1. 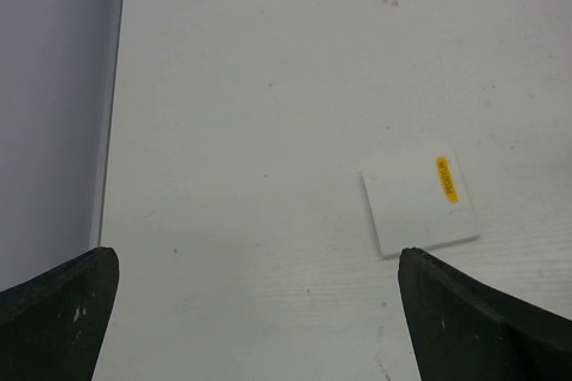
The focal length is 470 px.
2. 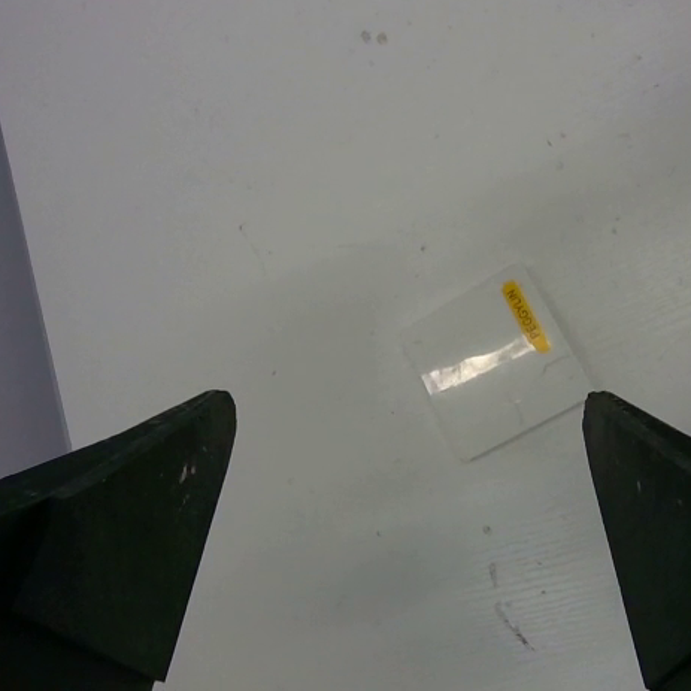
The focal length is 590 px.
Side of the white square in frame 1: right.
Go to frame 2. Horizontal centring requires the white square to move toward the left.
